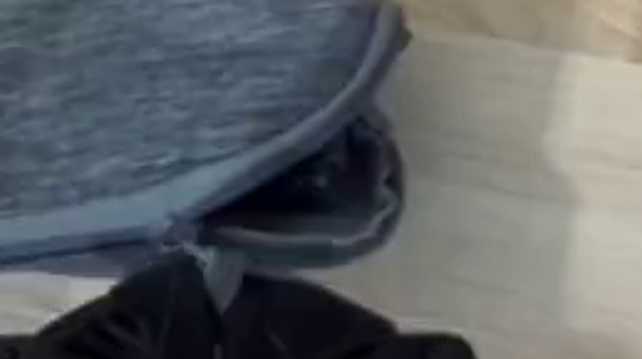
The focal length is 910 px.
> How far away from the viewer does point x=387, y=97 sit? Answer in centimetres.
Close to 28.5 centimetres.
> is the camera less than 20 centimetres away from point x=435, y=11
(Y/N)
N
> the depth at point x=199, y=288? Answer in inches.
Estimated at 7.2 inches.
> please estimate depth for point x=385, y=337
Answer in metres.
About 0.168 metres.
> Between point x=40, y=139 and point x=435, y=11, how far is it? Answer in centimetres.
Straight line: 12.6 centimetres.
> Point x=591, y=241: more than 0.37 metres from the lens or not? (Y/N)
N
